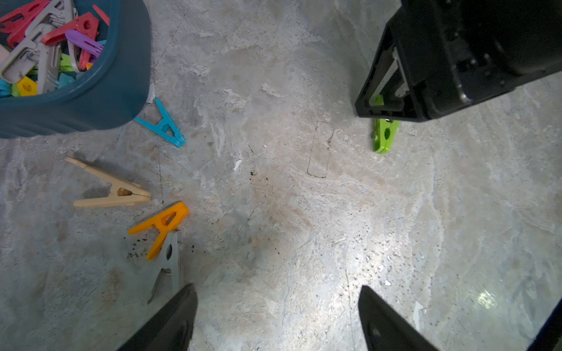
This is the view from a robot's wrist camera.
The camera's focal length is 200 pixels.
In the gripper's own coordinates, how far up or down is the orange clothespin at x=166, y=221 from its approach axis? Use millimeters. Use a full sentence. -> The TCP, moving up or down in the gripper frame to center on the orange clothespin at x=166, y=221, needs to go 22 mm down.
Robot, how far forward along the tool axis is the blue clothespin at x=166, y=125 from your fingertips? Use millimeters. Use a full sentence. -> For the fingertips to be even with the blue clothespin at x=166, y=125, the arm must advance 122 mm.
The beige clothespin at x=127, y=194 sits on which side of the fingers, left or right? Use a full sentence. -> Aligning the TCP with the beige clothespin at x=127, y=194 requires a shift to the left.
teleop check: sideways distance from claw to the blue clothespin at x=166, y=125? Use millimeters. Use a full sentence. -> The arm's lateral step to align the jaws with the blue clothespin at x=166, y=125 is 103 mm left.
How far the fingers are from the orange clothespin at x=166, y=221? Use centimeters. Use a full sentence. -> Measured from the fingertips, the orange clothespin at x=166, y=221 is 12.6 cm away.
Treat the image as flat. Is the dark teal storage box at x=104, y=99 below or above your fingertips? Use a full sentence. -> In the image, the dark teal storage box at x=104, y=99 is above the fingertips.
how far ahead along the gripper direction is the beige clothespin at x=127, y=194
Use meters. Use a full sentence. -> The forward offset of the beige clothespin at x=127, y=194 from the gripper's fingertips along the gripper's axis is 0.087 m.
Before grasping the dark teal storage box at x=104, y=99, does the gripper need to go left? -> Yes.
